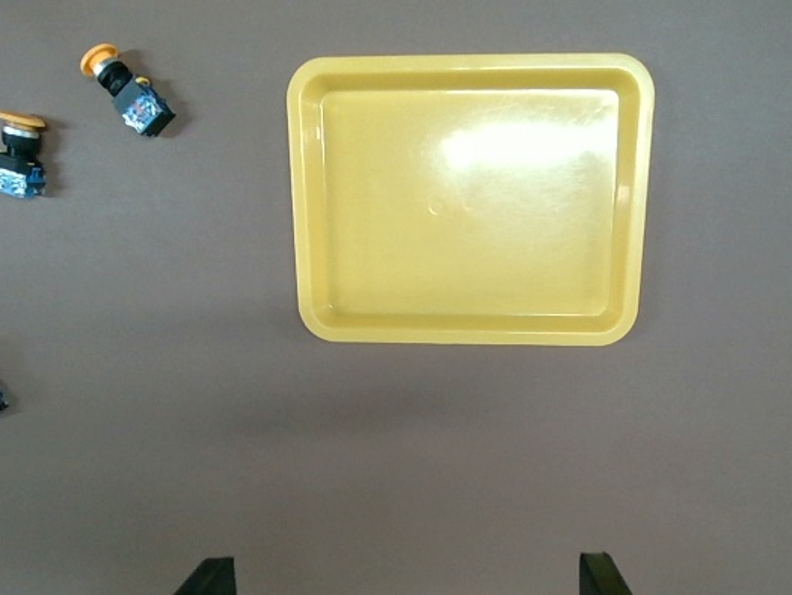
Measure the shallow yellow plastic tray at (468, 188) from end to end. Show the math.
Physical size: about 33.0 cm
Opposite edges: (294, 200), (644, 200)
Apparent size = 644 - 294 = 350 px
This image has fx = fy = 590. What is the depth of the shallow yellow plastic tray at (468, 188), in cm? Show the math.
Depth = focal length * physical size / apparent size = 590 * 33.0 / 350 = 55.6 cm
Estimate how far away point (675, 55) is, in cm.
52.6
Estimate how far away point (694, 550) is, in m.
0.643
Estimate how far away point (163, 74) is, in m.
0.565
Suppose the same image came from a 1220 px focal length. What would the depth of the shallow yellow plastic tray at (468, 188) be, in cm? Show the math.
Depth = focal length * physical size / apparent size = 1220 * 33.0 / 350 = 115.0 cm
